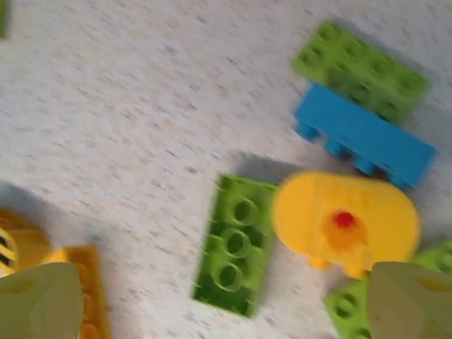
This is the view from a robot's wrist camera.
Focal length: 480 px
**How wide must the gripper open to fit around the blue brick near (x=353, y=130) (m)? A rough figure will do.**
Something like 0.02m.

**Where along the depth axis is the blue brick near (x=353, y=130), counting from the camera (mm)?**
Maybe 215mm.

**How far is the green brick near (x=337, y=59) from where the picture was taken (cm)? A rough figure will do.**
Looks like 25cm.

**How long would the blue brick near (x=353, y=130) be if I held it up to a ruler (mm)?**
62mm or so.

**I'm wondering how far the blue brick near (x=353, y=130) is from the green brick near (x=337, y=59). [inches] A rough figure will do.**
Somewhere around 2in.

